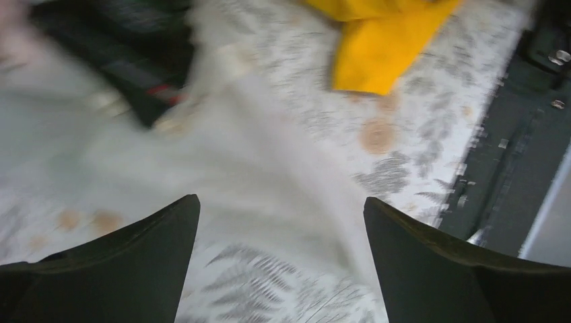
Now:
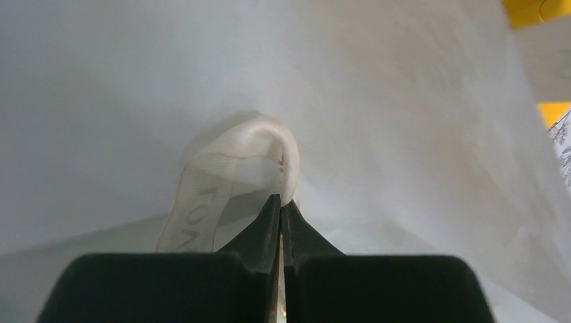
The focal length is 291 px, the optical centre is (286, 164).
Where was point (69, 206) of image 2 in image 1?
[119, 151]
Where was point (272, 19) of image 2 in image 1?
[210, 44]
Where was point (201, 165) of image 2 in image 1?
[181, 122]
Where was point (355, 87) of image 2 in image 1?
[263, 72]
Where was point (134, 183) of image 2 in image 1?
[150, 136]
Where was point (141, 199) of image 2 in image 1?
[154, 145]
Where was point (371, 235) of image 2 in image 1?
[296, 164]
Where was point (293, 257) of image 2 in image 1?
on the gripper
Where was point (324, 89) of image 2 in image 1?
[245, 75]
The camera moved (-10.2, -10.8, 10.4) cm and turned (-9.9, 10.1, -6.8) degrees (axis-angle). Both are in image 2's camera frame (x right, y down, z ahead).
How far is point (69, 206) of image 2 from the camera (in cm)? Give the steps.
Match in image 1: (119, 151)
Lens distortion: small
Without the rotation = (119, 151) rotated by (9.9, -10.1, 6.8) degrees = (42, 68)
Disparity in y = 68 - 206 = -138 px
Pixels from centre = 68 - 164 = -96 px
Depth = (focal length × move down - pixels from centre × move ahead) / disparity = (291 × (-10.8) - (-96) × 10.4) / (-138) = (-3142.8 - (-998.4)) / (-138) = -2144.4 / (-138) = 15.5 cm
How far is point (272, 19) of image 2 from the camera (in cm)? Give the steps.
Match in image 1: (210, 44)
Lens distortion: small
Without the rotation = (210, 44) rotated by (9.9, -10.1, 6.8) degrees = (162, -44)
Disparity in x = 162 - 272 = -110 px
Pixels from centre = 162 - 286 = -124 px
Depth = (focal length × move right - pixels from centre × move ahead) / disparity = (291 × (-10.2) - (-124) × 10.4) / (-110) = (-2968.2 - (-1289.6)) / (-110) = -1678.6 / (-110) = 15.3 cm
